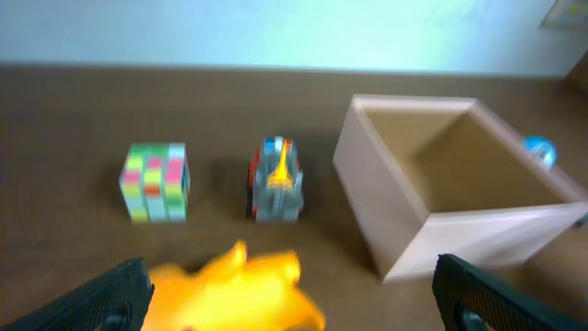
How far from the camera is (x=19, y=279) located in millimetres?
259

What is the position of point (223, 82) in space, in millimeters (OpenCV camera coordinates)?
(-137, -160, 565)

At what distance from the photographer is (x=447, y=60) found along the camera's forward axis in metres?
0.735

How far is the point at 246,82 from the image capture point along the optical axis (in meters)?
0.578

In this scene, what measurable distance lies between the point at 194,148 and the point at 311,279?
9.41 inches

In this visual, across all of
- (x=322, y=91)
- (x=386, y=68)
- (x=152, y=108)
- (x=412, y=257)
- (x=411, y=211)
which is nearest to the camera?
(x=411, y=211)

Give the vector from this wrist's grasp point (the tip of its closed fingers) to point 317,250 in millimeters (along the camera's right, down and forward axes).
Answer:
(25, 58, 230)

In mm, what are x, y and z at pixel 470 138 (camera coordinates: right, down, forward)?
(245, -39, 414)

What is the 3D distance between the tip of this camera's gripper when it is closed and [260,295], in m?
0.142

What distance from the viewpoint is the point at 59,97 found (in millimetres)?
459

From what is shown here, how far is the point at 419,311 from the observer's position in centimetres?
29.1

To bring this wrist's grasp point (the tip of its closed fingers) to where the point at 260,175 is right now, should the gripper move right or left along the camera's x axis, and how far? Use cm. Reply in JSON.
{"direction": "left", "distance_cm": 3.5}

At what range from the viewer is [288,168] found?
30.4cm

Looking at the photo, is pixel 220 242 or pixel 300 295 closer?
pixel 300 295

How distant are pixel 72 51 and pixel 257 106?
1.146 ft

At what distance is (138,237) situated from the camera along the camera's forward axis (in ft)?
0.997

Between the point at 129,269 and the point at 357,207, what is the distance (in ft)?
0.986

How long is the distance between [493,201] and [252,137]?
1.120 feet

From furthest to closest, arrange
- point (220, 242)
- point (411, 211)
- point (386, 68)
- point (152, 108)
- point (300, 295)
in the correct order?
point (386, 68)
point (152, 108)
point (220, 242)
point (411, 211)
point (300, 295)

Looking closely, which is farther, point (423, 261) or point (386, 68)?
point (386, 68)

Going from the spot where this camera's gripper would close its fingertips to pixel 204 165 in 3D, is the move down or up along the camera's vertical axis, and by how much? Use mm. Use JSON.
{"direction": "up", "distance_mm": 34}

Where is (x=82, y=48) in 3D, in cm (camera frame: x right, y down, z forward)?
(-38.2, -21.1, 52.8)

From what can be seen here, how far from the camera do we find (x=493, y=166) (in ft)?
1.252

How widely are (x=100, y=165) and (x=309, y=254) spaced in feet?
0.911

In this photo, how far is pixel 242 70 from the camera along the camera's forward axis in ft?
2.006

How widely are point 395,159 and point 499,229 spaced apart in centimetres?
20.0

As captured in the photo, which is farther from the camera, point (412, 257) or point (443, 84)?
point (443, 84)
